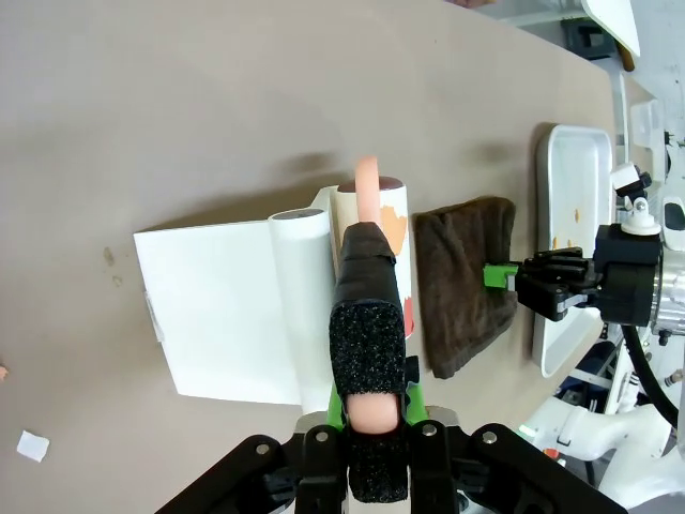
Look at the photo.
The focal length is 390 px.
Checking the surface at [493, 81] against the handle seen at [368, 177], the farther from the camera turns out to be the surface at [493, 81].
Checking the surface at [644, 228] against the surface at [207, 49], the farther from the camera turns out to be the surface at [644, 228].
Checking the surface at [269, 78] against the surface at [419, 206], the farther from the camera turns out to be the surface at [419, 206].
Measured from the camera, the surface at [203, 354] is 8.0 inches away.
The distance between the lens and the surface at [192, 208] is 8.3 inches.
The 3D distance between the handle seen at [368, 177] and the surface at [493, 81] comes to 11.6 inches.
